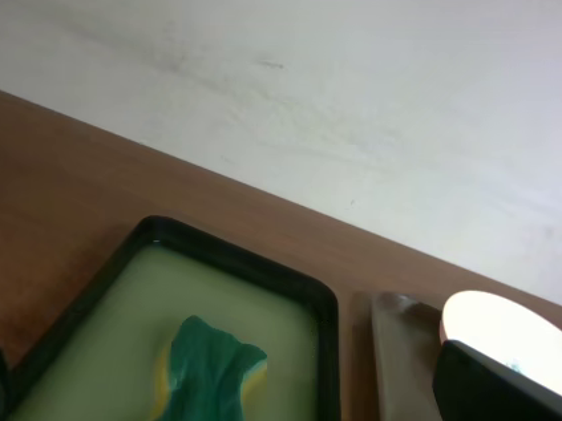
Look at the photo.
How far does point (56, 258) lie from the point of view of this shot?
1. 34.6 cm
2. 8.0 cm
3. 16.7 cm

1. 34.6 cm

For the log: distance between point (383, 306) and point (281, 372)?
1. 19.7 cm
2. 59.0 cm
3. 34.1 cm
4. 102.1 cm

1. 19.7 cm

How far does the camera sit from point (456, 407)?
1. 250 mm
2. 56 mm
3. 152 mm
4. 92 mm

4. 92 mm

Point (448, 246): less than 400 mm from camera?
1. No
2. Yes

1. No

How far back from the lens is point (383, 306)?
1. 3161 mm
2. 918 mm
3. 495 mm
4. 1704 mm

3. 495 mm

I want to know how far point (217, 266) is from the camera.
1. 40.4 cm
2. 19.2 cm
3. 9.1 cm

1. 40.4 cm

